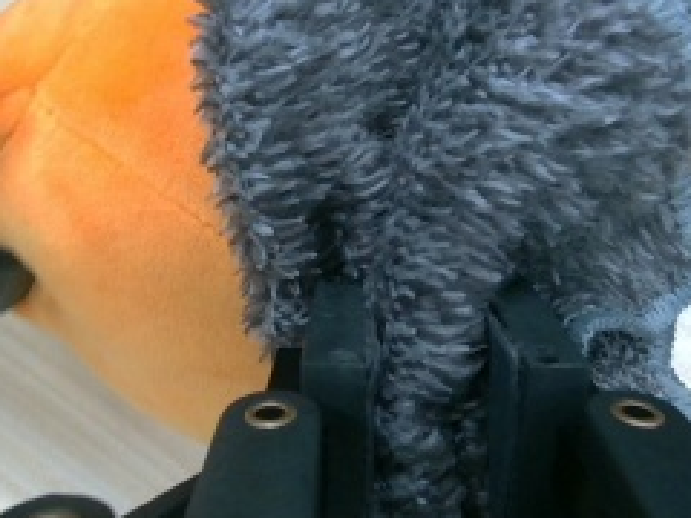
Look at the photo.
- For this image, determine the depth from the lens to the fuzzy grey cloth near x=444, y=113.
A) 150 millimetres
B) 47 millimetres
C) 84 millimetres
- C
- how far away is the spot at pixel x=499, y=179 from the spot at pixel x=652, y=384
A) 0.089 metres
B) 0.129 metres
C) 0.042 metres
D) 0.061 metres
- C
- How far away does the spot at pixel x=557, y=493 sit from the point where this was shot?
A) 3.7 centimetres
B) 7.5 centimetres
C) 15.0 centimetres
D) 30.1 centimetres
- B
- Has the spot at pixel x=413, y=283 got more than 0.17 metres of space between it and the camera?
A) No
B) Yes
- A
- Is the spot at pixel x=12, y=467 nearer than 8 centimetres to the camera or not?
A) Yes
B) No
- B
